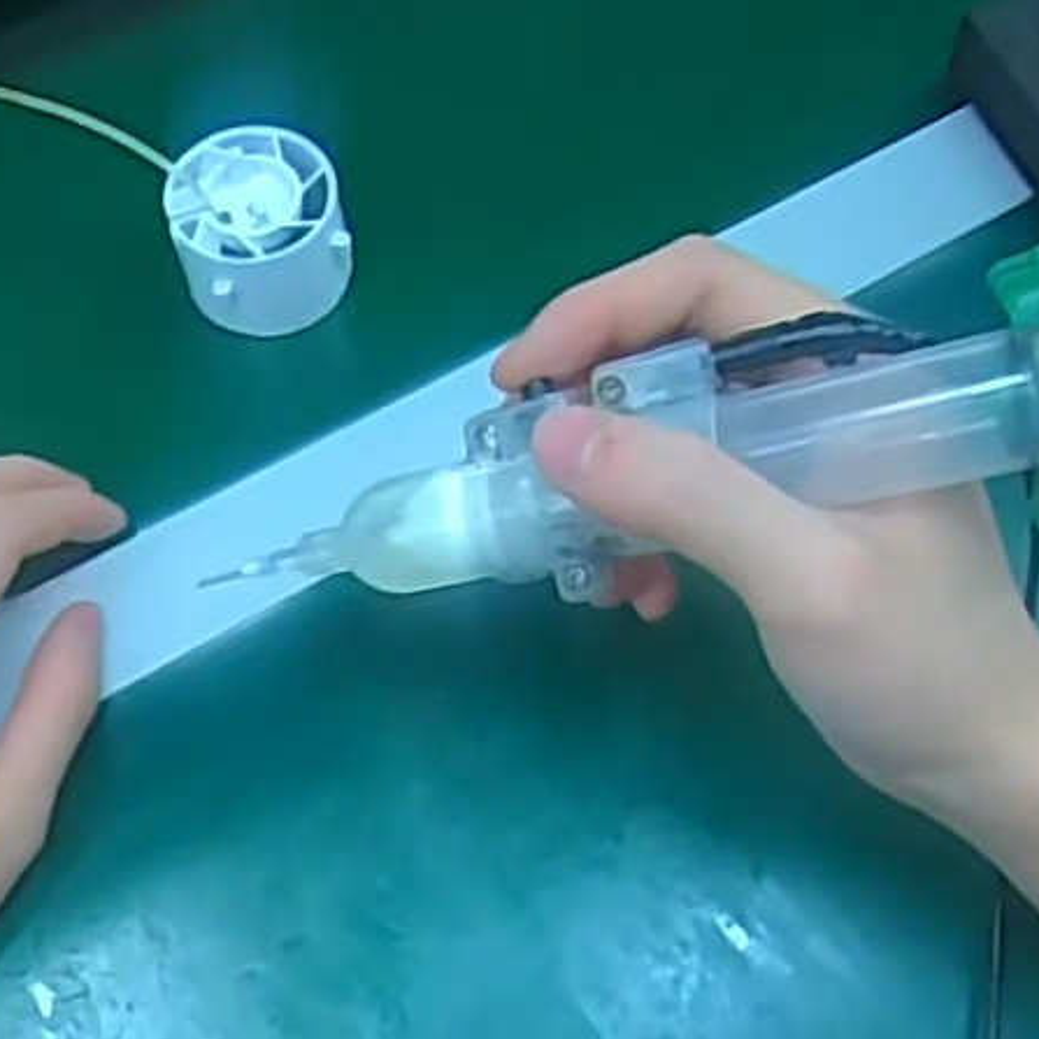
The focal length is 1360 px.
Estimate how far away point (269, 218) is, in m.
0.394
